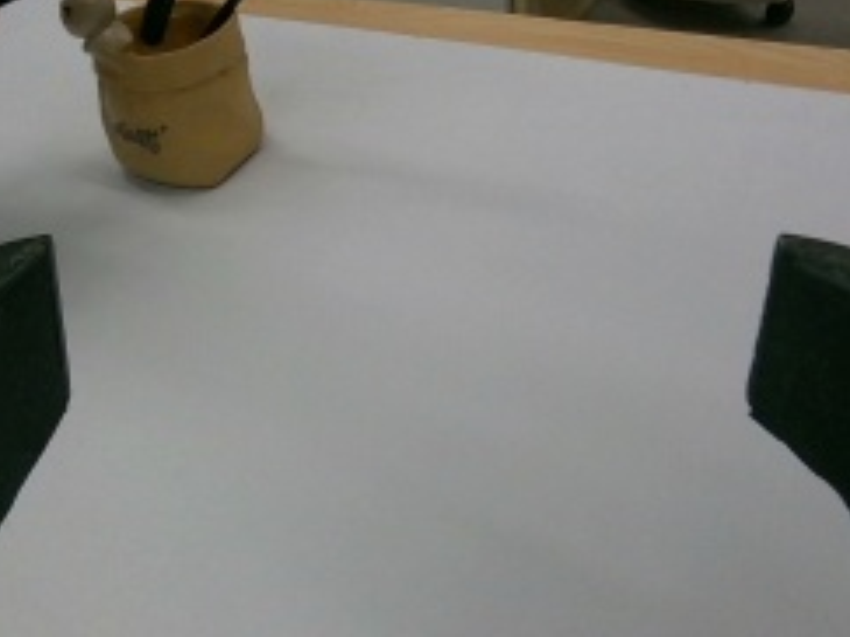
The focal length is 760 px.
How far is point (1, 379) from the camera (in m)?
0.08
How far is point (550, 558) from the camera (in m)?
0.21
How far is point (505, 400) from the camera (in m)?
0.26
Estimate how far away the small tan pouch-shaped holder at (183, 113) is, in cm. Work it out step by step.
True size ≈ 7.4 cm
Edges: (104, 108), (249, 86)
Size in the image = √((249 - 104)² + (108 - 86)²) = 147 px
Depth = focal length · true size / size in the image = 760 · 7.4 / 147 = 38.3 cm
